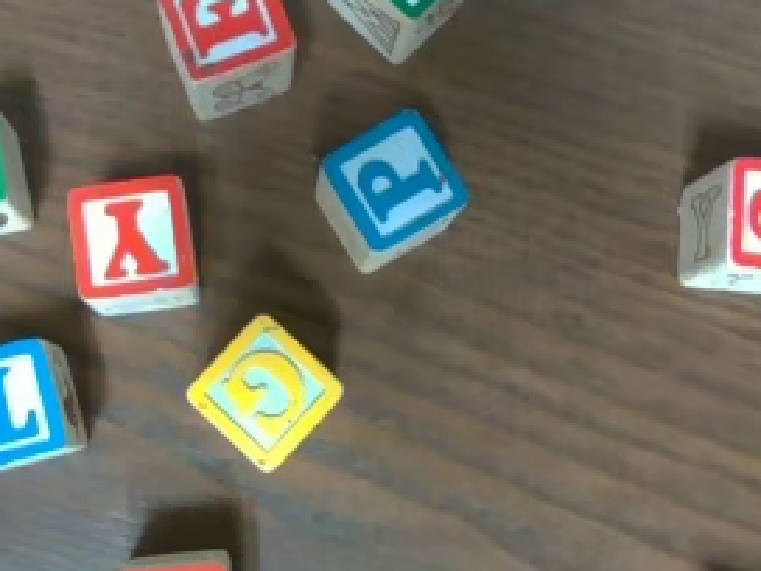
> If the arm adds an item to the right end of the row formed by the cube at (393, 194) and the block at (264, 393), which one does it go next to, the cube at (393, 194) or the block at (264, 393)?
The cube.
> Suppose the cube at (393, 194) got nudged directly away from the block at (264, 393). Would it move to the left or right in the image?
Right.
> If the picture were mirrored top-to-bottom, would the cube at (393, 194) then sit nearer the bottom edge than the block at (264, 393)?
Yes.
